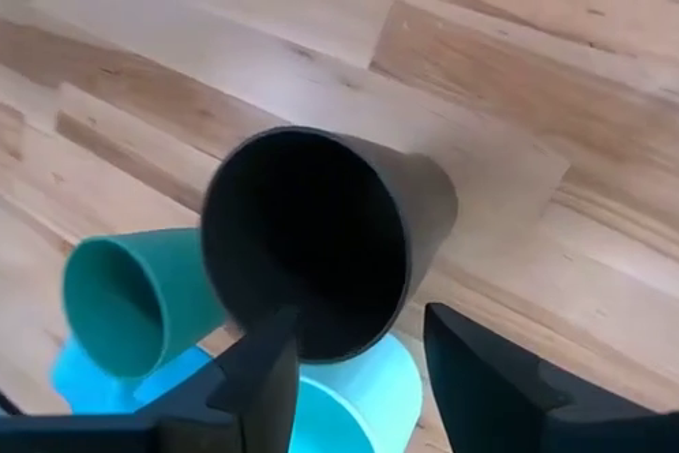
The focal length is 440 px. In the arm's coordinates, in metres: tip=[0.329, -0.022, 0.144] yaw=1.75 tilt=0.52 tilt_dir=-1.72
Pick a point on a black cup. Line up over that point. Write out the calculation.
Black cup: at (332, 209)
Going straight down, the gripper lands at: (480, 232)
Error right in the picture ≈ -0.073 m
Error up in the picture ≈ 0.012 m
Picture right, in the arm's axes = (cos(yaw), sin(yaw)) = (cos(1.75), sin(1.75)) = (-0.178, 0.984)
Picture up, in the arm's axes = (-sin(yaw), cos(yaw)) = (-0.984, -0.178)
Move = error right * picture right + error up * picture up = -0.073 * (-0.178, 0.984) + 0.012 * (-0.984, -0.178) = (0.001, -0.074) m
Target = tip + move = (0.329, -0.022) + (0.001, -0.074) = (0.330, -0.096) m
Length of the move = sqrt(0.001^2 + (-0.074)^2) = 0.074 m
Lined up already (within 0.02 m)? 0.074 >= 0.02, so no
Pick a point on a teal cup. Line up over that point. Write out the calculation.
Teal cup: at (143, 309)
Going straight down, the gripper lands at: (480, 232)
Error right in the picture ≈ -0.194 m
Error up in the picture ≈ -0.055 m
Picture right, in the arm's axes = (cos(yaw), sin(yaw)) = (cos(1.75), sin(1.75)) = (-0.178, 0.984)
Picture up, in the arm's axes = (-sin(yaw), cos(yaw)) = (-0.984, -0.178)
Move = error right * picture right + error up * picture up = -0.194 * (-0.178, 0.984) + (-0.055) * (-0.984, -0.178) = (0.089, -0.181) m
Target = tip + move = (0.329, -0.022) + (0.089, -0.181) = (0.418, -0.203) m
Length of the move = sqrt(0.089^2 + (-0.181)^2) = 0.202 m
Lined up already (within 0.02 m)? 0.202 >= 0.02, so no
